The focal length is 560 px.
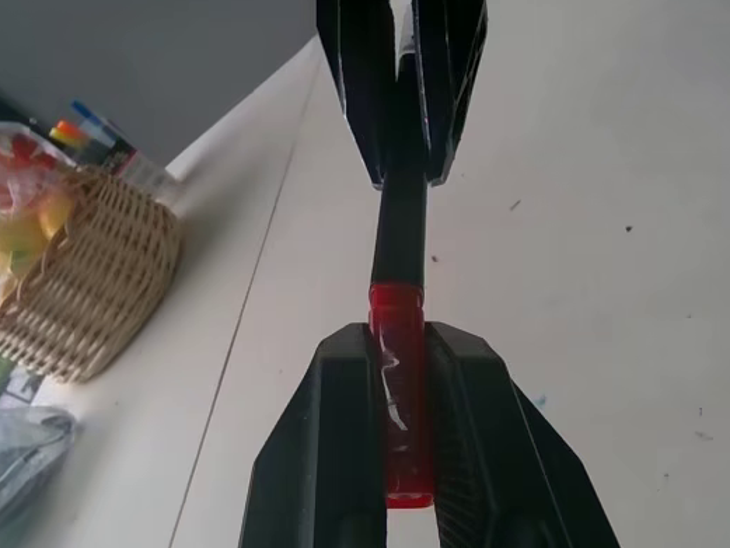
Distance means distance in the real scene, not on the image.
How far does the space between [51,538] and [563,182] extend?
0.38 m

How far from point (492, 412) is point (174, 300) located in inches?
16.47

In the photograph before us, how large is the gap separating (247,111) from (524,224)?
0.52 m

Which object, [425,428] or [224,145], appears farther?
[224,145]

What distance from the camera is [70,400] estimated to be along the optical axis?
47.8cm

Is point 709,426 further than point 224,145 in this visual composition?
No

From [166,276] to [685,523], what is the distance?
0.43 meters

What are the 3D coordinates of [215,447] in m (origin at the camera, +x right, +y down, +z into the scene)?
(-0.079, 0.092, 0.283)

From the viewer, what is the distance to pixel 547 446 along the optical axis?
66 millimetres

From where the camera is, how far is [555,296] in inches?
7.72

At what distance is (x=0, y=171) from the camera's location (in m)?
0.42

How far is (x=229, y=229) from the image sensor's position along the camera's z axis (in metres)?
0.46

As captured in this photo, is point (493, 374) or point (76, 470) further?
point (76, 470)

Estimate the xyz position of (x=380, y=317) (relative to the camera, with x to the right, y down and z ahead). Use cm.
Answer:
(0.3, 0.8, 9.7)

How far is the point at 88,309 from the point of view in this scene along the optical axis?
0.44m

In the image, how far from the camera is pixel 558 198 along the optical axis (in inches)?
8.82

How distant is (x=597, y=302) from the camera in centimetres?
18.4

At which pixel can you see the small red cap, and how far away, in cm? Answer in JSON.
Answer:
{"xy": [400, 380], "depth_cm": 9.0}
